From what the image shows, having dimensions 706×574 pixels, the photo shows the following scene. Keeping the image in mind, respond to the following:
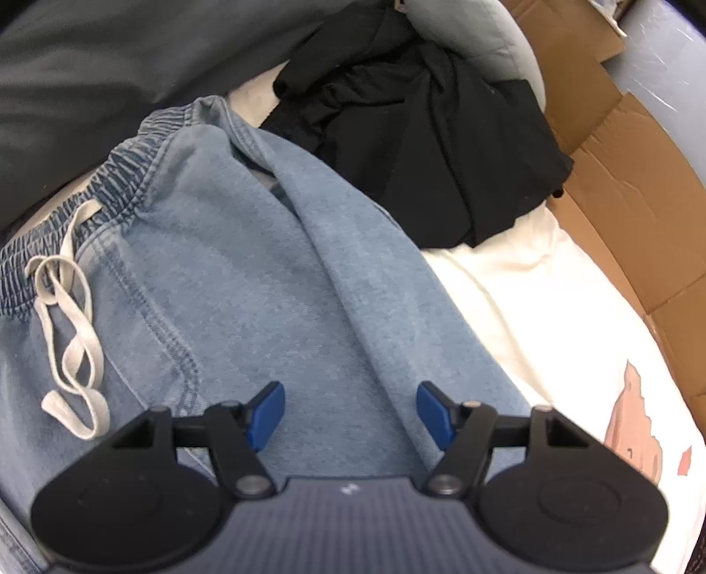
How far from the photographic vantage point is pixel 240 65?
0.23 meters

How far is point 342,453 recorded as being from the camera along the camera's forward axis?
0.568 ft

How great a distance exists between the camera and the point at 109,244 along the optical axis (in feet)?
0.60

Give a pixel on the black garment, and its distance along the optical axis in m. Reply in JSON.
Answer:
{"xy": [423, 146], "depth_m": 0.237}

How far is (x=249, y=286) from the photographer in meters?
0.20

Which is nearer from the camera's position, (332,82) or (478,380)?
(478,380)

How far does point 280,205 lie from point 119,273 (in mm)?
123

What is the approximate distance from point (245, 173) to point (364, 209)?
0.288 feet

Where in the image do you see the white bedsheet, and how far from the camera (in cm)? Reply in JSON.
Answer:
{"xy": [520, 309], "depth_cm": 27.0}

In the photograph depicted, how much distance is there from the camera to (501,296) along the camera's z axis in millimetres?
268

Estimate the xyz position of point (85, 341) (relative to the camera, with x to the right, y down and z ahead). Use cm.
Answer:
(-17.5, 2.0, 16.4)

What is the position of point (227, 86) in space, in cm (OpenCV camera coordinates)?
(-12.0, -22.2, 25.0)

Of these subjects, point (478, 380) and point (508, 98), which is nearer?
point (478, 380)

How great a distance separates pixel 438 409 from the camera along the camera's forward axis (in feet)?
0.36

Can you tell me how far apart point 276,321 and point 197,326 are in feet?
0.17

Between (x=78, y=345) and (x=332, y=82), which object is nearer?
(x=78, y=345)

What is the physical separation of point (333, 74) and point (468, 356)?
0.26 metres

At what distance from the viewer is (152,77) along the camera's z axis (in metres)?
0.20

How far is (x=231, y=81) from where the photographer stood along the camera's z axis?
24.7cm
